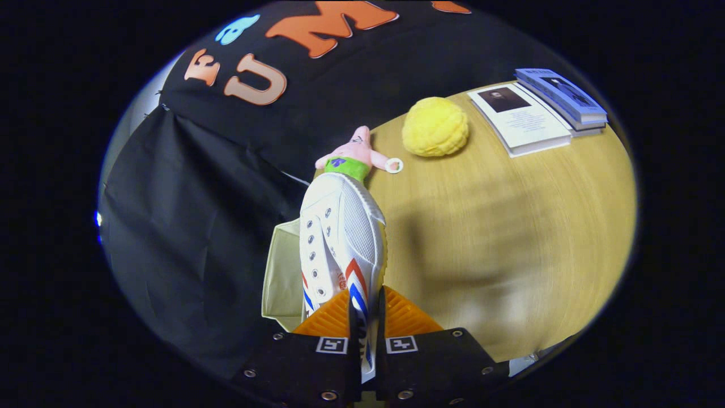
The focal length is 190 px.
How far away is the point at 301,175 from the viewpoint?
1.176m

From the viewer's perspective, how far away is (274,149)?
3.027ft

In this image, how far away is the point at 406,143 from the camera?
1.300ft

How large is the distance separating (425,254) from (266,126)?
3.157ft

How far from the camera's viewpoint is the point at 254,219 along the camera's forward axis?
0.891m

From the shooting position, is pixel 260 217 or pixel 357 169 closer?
pixel 357 169

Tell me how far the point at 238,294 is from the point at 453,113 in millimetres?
1189

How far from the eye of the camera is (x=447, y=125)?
31.4 centimetres

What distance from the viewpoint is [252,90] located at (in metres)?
0.531

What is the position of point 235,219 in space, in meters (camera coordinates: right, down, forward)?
(-0.703, 0.046, 0.809)

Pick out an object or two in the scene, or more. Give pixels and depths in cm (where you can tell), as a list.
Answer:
- worktop (498, 238): 25.5 cm
- white shoe (340, 238)
- pink plush toy (358, 151): 50.4 cm
- pale storage box (281, 277): 40.0 cm

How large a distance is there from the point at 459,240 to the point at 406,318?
0.256 m

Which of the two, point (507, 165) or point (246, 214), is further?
point (246, 214)

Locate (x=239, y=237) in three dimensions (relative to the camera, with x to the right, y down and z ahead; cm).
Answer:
(-67.2, 15.8, 80.4)

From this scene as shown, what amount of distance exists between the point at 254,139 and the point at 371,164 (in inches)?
30.58

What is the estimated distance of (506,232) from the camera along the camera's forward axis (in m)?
0.248

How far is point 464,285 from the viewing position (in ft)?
0.860

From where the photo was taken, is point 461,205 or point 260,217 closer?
point 461,205
